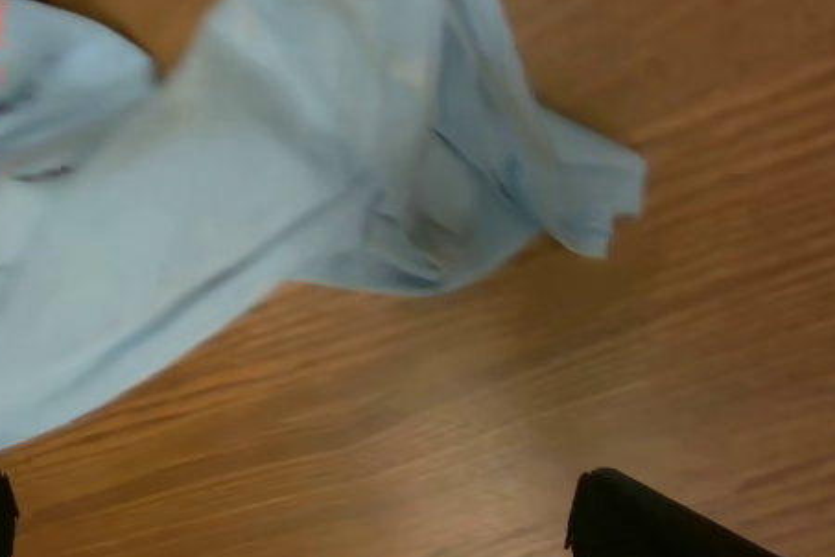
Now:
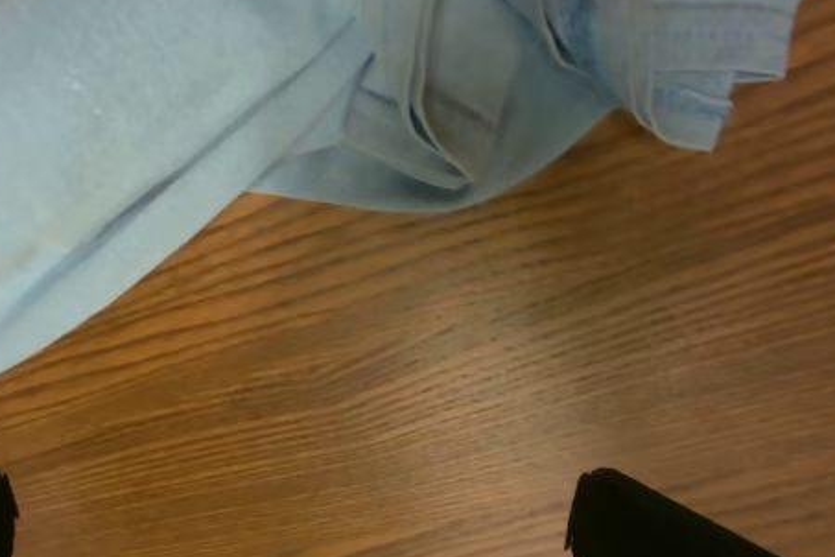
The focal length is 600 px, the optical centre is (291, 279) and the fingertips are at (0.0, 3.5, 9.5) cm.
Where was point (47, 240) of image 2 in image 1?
[135, 313]
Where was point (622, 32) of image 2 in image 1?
[539, 181]
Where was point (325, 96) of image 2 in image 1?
[349, 216]
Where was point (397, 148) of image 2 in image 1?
[396, 251]
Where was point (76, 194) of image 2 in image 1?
[164, 279]
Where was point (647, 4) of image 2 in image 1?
[557, 164]
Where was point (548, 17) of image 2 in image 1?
[495, 171]
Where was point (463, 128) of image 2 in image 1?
[440, 239]
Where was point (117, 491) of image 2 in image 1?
[155, 528]
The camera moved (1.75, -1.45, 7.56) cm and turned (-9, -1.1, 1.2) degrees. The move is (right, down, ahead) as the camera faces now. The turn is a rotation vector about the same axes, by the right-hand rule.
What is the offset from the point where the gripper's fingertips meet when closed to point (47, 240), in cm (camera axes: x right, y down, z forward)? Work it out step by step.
Same point in image 1: (135, 313)
Lens distortion: small
Corrected for the turn = (135, 313) rotated by (9, 1.1, -1.2) degrees = (147, 222)
Disparity in x = 147 - 47 = 100 px
Pixels from centre = 147 - 291 = -144 px
Depth = (focal length · move right - pixels from centre · move ahead) / disparity = (600 · 1.75 - (-144) · 7.56) / 100 = (1050 - (-1088.64)) / 100 = 2138.64 / 100 = 21.4 cm
Right of the camera = (x - centre x) · depth / focal length = (47 - 291) · 21.4 / 600 = -8.7 cm
Down from the camera = (y - centre y) · depth / focal length = (240 - 279) · 21.4 / 600 = -1.4 cm
From the fingertips = (right, down, depth) - fingertips = (-8.7, -1.4, 21.4) - (0.0, 3.5, 9.5) = (-8.7, -4.9, 11.9) cm
Is that point where the fingertips would close? no
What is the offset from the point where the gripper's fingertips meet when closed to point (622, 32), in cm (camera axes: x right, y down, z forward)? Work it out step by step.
Same point in image 1: (539, 181)
Lens distortion: small
Corrected for the turn = (539, 181) rotated by (9, 1.1, -1.2) degrees = (560, 74)
Disparity in x = 560 - 622 = -62 px
Pixels from centre = 560 - 291 = 269 px
Depth = (focal length · move right - pixels from centre · move ahead) / disparity = (600 · 1.75 - 269 · 7.56) / (-62) = (1050 - 2033.64) / (-62) = -983.64 / (-62) = 15.9 cm
Right of the camera = (x - centre x) · depth / focal length = (622 - 291) · 15.9 / 600 = 8.8 cm
Down from the camera = (y - centre y) · depth / focal length = (32 - 279) · 15.9 / 600 = -6.5 cm
From the fingertips = (right, down, depth) - fingertips = (8.8, -6.5, 15.9) - (0.0, 3.5, 9.5) = (8.8, -10.0, 6.4) cm
Is that point where the fingertips would close? no
